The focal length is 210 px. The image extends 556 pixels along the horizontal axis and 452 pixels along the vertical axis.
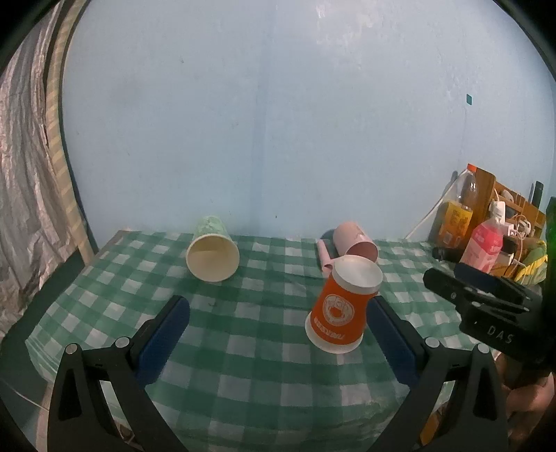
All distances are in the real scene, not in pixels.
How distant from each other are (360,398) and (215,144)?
0.479 meters

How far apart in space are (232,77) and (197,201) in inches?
10.83

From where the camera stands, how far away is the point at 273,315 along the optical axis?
0.959ft

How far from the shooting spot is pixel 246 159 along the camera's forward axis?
0.410 meters

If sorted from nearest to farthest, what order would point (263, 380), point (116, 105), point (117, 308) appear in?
point (263, 380) < point (117, 308) < point (116, 105)

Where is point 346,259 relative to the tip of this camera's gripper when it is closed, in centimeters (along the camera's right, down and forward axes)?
(8.1, -0.6, 10.8)

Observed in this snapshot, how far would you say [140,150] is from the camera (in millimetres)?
373

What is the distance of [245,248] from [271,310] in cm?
17.1

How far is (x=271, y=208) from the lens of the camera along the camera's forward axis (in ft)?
1.529

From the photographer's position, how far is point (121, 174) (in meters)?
0.391

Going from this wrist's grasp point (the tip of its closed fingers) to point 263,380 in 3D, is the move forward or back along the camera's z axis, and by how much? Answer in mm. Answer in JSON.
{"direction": "forward", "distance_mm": 71}

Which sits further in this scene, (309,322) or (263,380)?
(309,322)

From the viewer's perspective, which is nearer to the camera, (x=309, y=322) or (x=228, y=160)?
(x=309, y=322)

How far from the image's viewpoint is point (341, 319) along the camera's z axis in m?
0.219

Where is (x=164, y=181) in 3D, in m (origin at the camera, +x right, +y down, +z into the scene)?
(-0.249, -0.117, 0.414)

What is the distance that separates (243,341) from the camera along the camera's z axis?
0.247 meters

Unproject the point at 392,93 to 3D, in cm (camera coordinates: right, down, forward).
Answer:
(25.3, -31.3, 34.4)

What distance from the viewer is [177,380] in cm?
18.2

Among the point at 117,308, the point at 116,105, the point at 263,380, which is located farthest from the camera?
the point at 116,105

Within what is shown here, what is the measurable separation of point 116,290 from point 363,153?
0.555m

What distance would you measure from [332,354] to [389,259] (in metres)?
0.296

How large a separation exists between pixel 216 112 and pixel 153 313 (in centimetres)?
37.3

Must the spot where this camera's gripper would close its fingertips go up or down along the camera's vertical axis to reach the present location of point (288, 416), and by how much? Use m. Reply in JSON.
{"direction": "down", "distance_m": 0.155}

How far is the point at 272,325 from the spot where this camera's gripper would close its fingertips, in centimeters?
17.1

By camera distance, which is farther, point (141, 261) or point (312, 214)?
point (312, 214)

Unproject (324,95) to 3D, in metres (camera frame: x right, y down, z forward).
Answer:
(0.094, -0.277, 0.353)

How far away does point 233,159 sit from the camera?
16.06 inches
